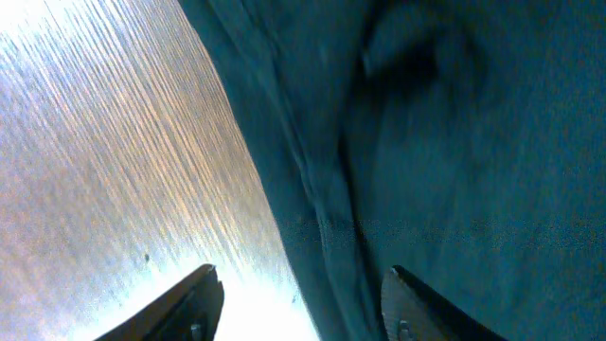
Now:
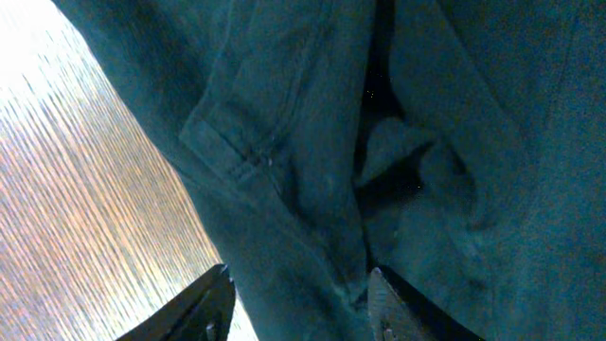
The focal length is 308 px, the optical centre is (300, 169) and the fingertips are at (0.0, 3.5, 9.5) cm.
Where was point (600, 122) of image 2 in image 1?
[600, 11]
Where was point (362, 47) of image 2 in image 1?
out of view
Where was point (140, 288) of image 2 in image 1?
[180, 161]
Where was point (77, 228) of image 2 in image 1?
[125, 105]
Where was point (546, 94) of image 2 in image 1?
out of view
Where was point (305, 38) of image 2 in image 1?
out of view
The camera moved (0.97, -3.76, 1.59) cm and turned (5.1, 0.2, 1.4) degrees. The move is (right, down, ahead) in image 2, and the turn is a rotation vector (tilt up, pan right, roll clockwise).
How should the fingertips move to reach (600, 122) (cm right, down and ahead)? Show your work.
Same point in image 1: (600, 11)
Lens distortion: small
Without the rotation = (600, 11) rotated by (-5.1, -0.2, -1.4) degrees = (582, 38)
Disparity in y = 38 - 122 = -84 px
Pixels from centre = 38 - 169 = -131 px
Depth = (focal length * move down - pixels from centre * move ahead) / disparity = (308 * (-3.76) - (-131) * 1.59) / (-84) = (-1158.08 - (-208.29)) / (-84) = -949.79 / (-84) = 11.3 cm
Right of the camera = (x - centre x) * depth / focal length = (600 - 300) * 11.3 / 308 = 11.0 cm
Down from the camera = (y - centre y) * depth / focal length = (122 - 169) * 11.3 / 308 = -1.7 cm
From the fingertips = (right, down, depth) - fingertips = (11.0, -1.7, 11.3) - (0.0, 3.5, 9.5) = (11.0, -5.2, 1.8) cm
Between the fingers? no
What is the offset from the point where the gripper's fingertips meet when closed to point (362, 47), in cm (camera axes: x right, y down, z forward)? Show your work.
Same point in image 1: out of view, so can't triangulate
Depth: about 9.9 cm
Right of the camera = (x - centre x) * depth / focal length = (362 - 300) * 9.9 / 308 = 2.0 cm
Down from the camera = (y - centre y) * depth / focal length = (47 - 169) * 9.9 / 308 = -3.9 cm
From the fingertips = (right, down, depth) - fingertips = (2.0, -3.9, 9.9) - (0.0, 3.5, 9.5) = (2.0, -7.4, 0.4) cm
Between the fingers? no
